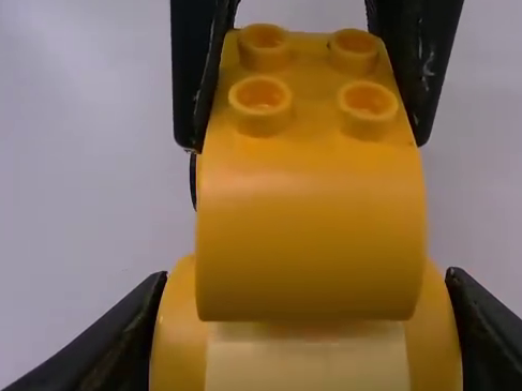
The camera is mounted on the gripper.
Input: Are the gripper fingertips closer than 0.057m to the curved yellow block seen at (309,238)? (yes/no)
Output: yes
